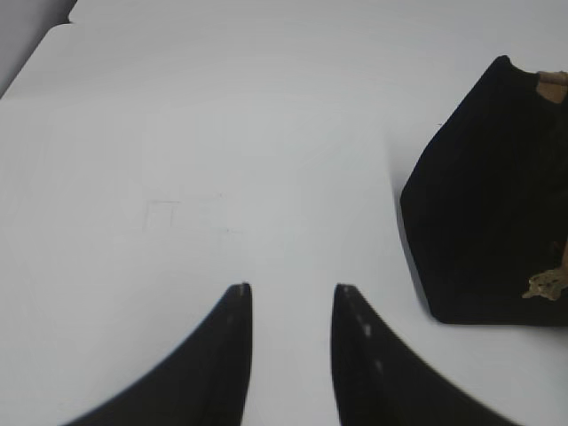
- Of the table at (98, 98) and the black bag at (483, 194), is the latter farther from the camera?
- No
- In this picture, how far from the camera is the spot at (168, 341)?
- 0.380 m
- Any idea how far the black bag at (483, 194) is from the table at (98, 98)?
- 0.514 m
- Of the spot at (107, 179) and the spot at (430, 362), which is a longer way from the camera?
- The spot at (107, 179)
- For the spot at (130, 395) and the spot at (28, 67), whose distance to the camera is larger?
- The spot at (28, 67)
